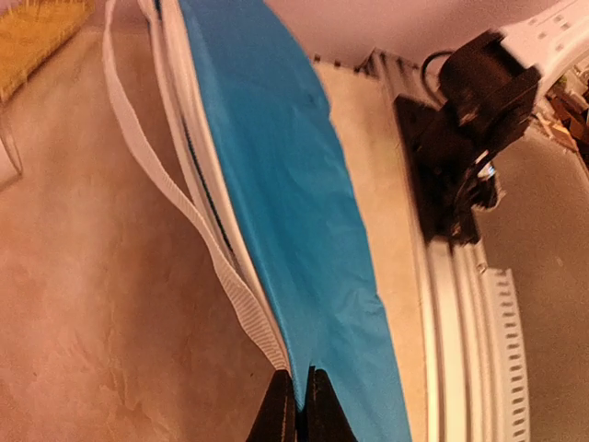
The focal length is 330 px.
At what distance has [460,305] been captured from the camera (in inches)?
10.11

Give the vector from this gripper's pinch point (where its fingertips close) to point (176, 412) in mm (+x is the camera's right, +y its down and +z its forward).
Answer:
(-74, 65, 71)

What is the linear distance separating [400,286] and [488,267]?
115mm

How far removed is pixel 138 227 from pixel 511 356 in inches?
13.48

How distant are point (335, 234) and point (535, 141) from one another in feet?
1.64

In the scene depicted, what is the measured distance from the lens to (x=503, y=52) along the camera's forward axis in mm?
202

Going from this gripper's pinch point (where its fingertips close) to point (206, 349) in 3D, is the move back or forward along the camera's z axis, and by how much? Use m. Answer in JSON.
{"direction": "forward", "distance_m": 0.096}

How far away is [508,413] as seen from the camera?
21.3 centimetres

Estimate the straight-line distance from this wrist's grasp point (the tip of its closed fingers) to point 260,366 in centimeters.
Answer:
11.1

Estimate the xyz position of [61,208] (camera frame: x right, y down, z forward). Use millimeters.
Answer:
(-179, -10, 204)

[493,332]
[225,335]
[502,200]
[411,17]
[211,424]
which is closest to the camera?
[211,424]

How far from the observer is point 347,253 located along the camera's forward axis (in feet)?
0.79

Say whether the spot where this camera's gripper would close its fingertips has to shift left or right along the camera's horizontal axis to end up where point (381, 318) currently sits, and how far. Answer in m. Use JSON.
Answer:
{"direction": "right", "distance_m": 0.063}

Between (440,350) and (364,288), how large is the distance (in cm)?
8.5

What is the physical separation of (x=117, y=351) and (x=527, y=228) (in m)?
0.44

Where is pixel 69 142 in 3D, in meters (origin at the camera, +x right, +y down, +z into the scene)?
(-0.198, -0.070, 0.232)

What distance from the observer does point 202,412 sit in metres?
0.17

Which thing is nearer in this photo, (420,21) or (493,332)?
(493,332)

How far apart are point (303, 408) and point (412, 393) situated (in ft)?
0.58

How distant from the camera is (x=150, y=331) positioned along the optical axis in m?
0.19

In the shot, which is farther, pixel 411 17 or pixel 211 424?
pixel 411 17

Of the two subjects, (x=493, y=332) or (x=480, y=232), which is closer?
(x=493, y=332)

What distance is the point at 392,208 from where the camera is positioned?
29.0 centimetres

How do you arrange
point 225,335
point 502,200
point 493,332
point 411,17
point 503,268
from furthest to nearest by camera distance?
point 411,17, point 502,200, point 503,268, point 493,332, point 225,335

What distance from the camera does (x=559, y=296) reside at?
30.0 cm

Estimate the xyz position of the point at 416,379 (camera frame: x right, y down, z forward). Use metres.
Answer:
(0.092, 0.120, 0.215)

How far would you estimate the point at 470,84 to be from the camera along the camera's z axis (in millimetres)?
218
